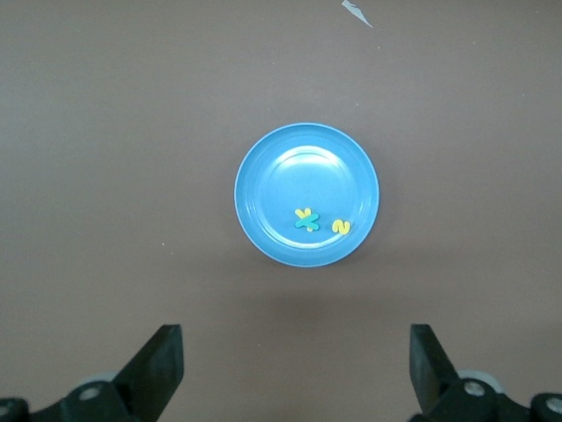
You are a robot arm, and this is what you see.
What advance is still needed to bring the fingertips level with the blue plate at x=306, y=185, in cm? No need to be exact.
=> 38
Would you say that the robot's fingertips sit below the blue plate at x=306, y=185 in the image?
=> yes
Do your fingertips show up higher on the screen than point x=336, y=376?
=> yes
